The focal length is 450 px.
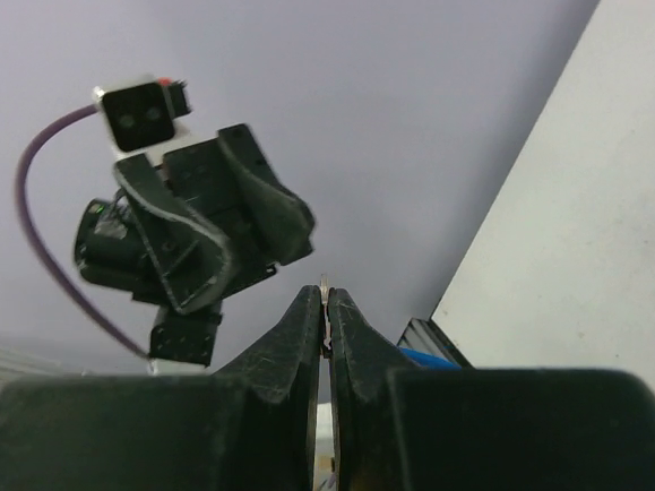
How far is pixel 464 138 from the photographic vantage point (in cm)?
77.6

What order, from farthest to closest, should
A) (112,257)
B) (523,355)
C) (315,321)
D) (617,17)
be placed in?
1. (617,17)
2. (523,355)
3. (112,257)
4. (315,321)

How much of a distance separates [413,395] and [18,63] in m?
0.759

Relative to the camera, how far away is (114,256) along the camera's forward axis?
33.8cm

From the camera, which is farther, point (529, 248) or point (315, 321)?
point (529, 248)

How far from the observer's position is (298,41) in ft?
2.191

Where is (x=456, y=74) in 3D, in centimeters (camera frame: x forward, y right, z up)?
(73.6, 21.6, 28.7)

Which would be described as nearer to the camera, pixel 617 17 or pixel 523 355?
pixel 523 355

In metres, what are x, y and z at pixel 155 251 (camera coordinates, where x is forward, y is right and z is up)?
(0.262, -0.101, -0.004)

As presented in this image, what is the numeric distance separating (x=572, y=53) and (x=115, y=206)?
78.9cm

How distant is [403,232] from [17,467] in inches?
31.50

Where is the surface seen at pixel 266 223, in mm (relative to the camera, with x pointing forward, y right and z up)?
(265, -36, 13)

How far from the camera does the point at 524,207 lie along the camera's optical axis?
704 mm

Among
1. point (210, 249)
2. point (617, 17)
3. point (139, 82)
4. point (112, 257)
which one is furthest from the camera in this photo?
point (617, 17)

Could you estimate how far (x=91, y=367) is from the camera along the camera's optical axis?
2.531ft

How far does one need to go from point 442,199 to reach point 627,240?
1.084ft

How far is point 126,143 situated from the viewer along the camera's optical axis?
0.978ft

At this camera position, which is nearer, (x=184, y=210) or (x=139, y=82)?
(x=184, y=210)

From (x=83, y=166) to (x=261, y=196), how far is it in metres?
0.529

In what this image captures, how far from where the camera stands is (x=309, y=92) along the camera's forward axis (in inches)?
27.41

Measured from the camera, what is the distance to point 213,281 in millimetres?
233

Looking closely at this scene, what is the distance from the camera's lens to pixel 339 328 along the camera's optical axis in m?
0.103

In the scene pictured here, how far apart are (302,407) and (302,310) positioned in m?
0.043
